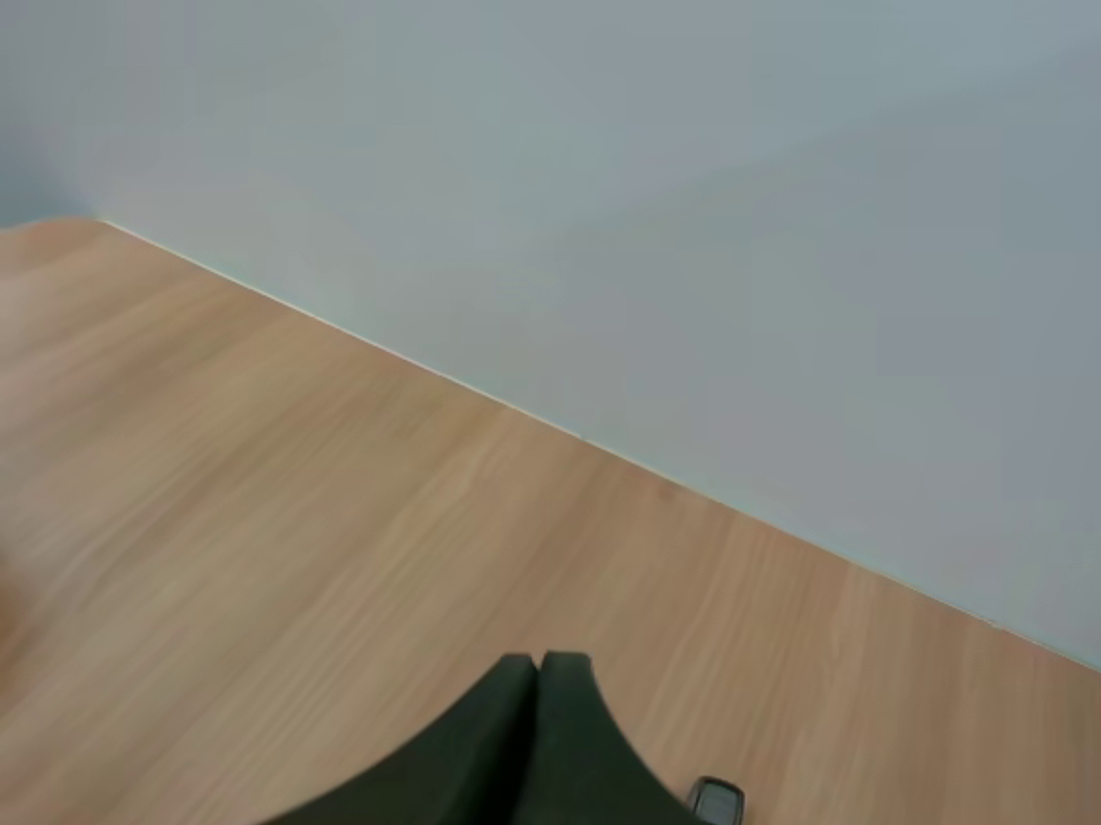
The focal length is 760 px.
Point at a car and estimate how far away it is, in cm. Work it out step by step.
Location: (718, 802)
Opposite edges: (694, 786), (742, 818)
Apparent size = √((742 - 694)² + (818 - 786)²) = 58 px
Actual size ≈ 2.6 cm
Depth = focal length · actual size / apparent size = 760 · 2.6 / 58 = 34.1 cm
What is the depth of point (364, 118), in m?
0.446
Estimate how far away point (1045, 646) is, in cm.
48.9
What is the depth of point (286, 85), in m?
0.454
